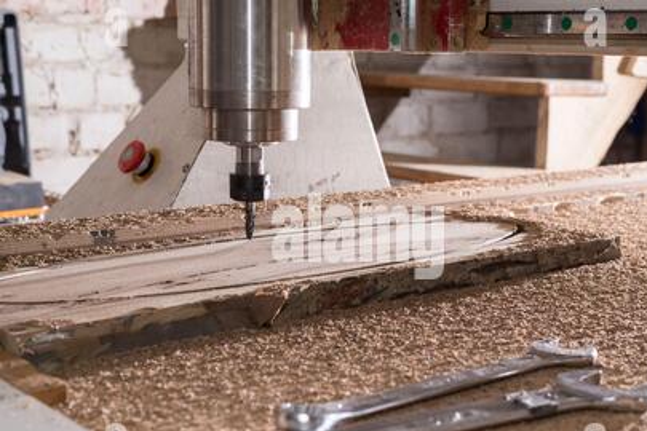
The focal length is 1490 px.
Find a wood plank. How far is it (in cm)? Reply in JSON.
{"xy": [483, 85], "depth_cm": 244.2}
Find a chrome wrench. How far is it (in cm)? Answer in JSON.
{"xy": [417, 430], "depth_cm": 74.3}
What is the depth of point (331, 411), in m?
0.754
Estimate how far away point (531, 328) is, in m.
0.908
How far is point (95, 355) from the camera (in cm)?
84.8
